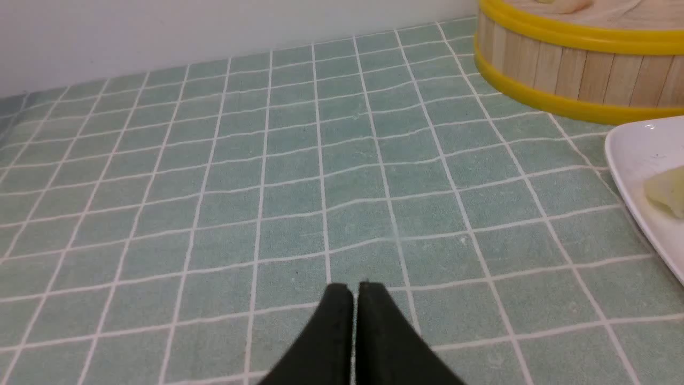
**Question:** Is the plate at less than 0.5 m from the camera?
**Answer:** yep

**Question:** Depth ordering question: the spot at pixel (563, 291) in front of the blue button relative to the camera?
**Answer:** I don't see a blue button.

